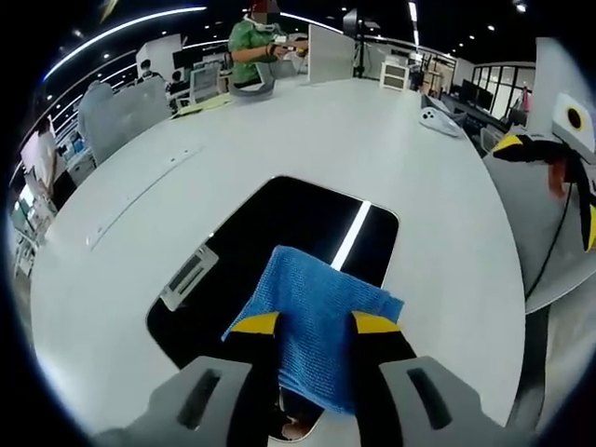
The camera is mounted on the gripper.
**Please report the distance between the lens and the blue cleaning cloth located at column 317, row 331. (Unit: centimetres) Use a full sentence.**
From the lens, the blue cleaning cloth located at column 317, row 331 is about 11.0 cm away.

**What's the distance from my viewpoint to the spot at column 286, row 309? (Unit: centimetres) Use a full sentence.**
The range from the camera to the spot at column 286, row 309 is 12.0 cm.

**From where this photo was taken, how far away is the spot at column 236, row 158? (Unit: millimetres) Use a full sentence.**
Along the camera's viewing axis, the spot at column 236, row 158 is 289 mm out.

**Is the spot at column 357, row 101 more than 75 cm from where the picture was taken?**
No

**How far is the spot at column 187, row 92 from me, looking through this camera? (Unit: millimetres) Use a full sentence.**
From the lens, the spot at column 187, row 92 is about 1783 mm away.

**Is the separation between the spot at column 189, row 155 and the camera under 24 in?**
Yes

